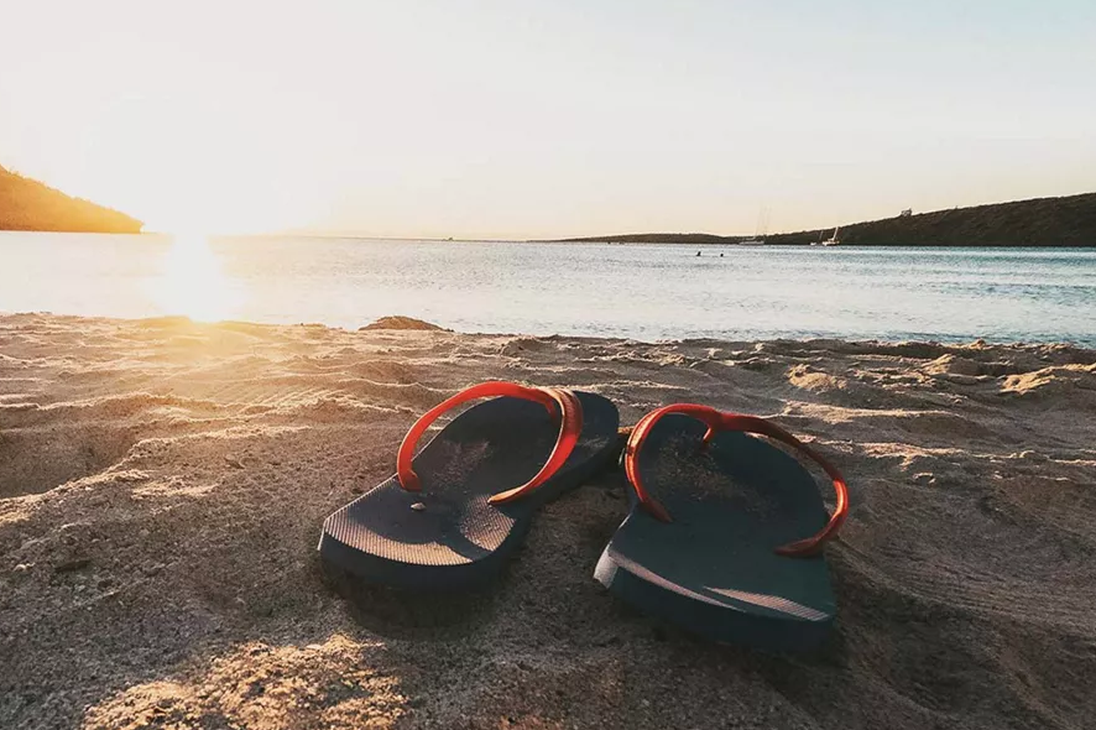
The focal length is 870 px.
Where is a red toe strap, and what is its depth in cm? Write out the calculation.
Pixel: (735, 427)
Endpoints: (632, 429), (850, 502)
Size in the image = √((850 − 632)² + (502 − 429)²) = 230 px
Physical size ≈ 11.4 cm
Depth = focal length × physical size / size in the image = 870 × 11.4 / 230 = 43.1 cm
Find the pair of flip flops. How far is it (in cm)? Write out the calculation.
Pixel: (669, 538)
Endpoints: (337, 510), (830, 535)
Size in the image = √((830 − 337)² + (535 − 510)²) = 494 px
Physical size ≈ 22.9 cm
Depth = focal length × physical size / size in the image = 870 × 22.9 / 494 = 40.3 cm
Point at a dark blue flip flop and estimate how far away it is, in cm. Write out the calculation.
Pixel: (473, 486)
Endpoints: (343, 569), (609, 401)
Size in the image = √((609 − 343)² + (569 − 401)²) = 315 px
Physical size ≈ 15.1 cm
Depth = focal length × physical size / size in the image = 870 × 15.1 / 315 = 41.7 cm
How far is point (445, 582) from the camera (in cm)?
34.7
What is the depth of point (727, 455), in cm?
45.0
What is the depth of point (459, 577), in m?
0.35
